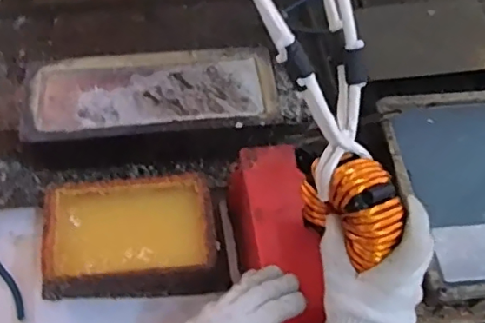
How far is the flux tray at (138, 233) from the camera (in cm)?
69.3
